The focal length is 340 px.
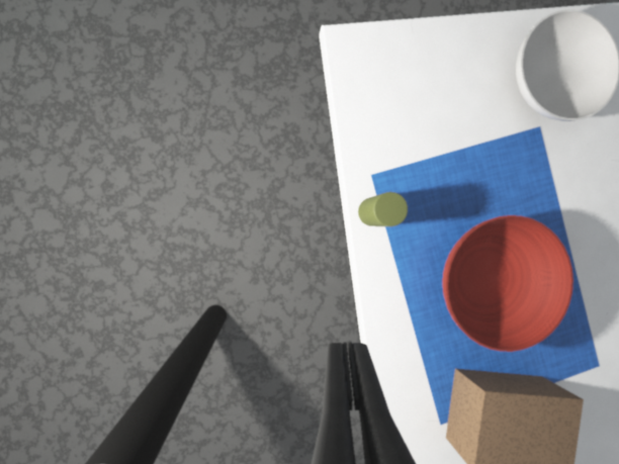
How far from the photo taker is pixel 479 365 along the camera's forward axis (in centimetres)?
54.0

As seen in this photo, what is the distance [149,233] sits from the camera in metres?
1.370

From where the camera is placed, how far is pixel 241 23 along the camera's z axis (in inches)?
54.90

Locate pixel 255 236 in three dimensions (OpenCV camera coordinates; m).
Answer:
(-0.227, 0.017, 1.416)

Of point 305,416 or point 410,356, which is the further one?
point 305,416

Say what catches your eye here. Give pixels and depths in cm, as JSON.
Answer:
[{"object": "box", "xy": [513, 424], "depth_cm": 46.5}, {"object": "bowl", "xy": [508, 283], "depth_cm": 53.8}, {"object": "cylinder", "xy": [383, 210], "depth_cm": 43.2}]

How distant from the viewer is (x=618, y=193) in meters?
0.562

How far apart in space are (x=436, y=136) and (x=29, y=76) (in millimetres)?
1565

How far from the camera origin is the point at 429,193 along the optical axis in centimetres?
52.6

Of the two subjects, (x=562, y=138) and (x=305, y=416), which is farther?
(x=305, y=416)

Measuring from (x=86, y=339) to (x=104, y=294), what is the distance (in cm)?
19.1

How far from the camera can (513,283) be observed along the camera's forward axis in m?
0.538

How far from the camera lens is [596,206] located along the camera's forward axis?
0.558 m

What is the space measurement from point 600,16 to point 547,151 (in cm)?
23.7

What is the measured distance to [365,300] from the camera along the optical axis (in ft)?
1.701

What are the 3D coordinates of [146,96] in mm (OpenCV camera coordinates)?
(-653, -541, 1360)

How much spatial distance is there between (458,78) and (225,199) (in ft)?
3.456

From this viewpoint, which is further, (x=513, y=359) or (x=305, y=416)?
(x=305, y=416)
